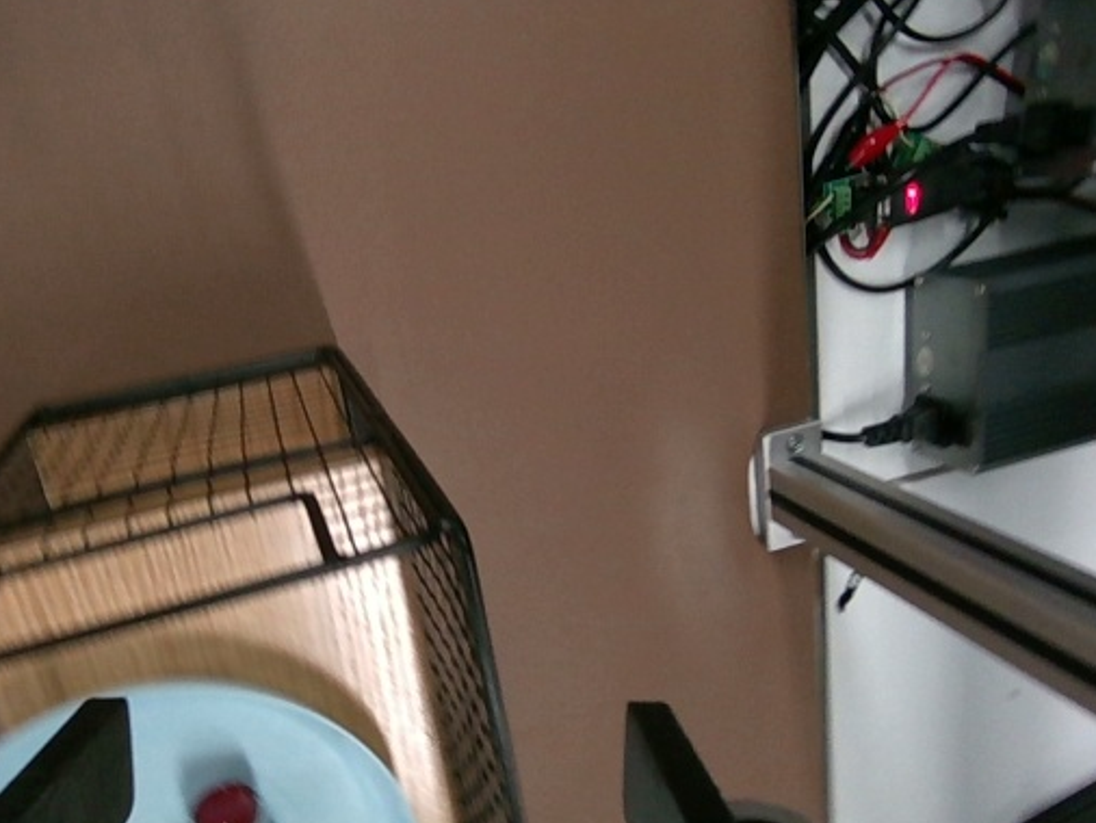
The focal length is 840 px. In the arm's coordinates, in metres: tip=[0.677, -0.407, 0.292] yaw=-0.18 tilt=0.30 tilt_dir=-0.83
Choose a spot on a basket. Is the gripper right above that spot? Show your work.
Basket: pixel (239, 525)
Spot straight below the gripper: (319, 554)
Gap right in the picture ≈ -0.024 m
Gap up in the picture ≈ 0.012 m
Picture right, in the arm's axes = (cos(yaw), sin(yaw)) = (cos(-0.18), sin(-0.18)) = (0.984, -0.179)
Picture up, in the arm's axes = (-sin(yaw), cos(yaw)) = (0.179, 0.984)
Move = gap right * picture right + gap up * picture up = -0.024 * (0.984, -0.179) + 0.012 * (0.179, 0.984) = (-0.021, 0.016) m
Target = tip + move = (0.677, -0.407) + (-0.021, 0.016) = (0.656, -0.391) m
Distance to move = sqrt((-0.021)^2 + 0.016^2) = 0.026 m
Lined up (within 0.02 m)? 0.026 >= 0.02, so no
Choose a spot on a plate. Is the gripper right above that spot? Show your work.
Plate: pixel (341, 811)
Spot straight below the gripper: (319, 554)
Gap right in the picture ≈ 0.005 m
Gap up in the picture ≈ -0.123 m
Picture right, in the arm's axes = (cos(yaw), sin(yaw)) = (cos(-0.18), sin(-0.18)) = (0.984, -0.179)
Picture up, in the arm's axes = (-sin(yaw), cos(yaw)) = (0.179, 0.984)
Move = gap right * picture right + gap up * picture up = 0.005 * (0.984, -0.179) + (-0.123) * (0.179, 0.984) = (-0.017, -0.122) m
Target = tip + move = (0.677, -0.407) + (-0.017, -0.122) = (0.660, -0.529) m
Distance to move = sqrt((-0.017)^2 + (-0.122)^2) = 0.123 m
Lined up (within 0.02 m)? 0.123 >= 0.02, so no
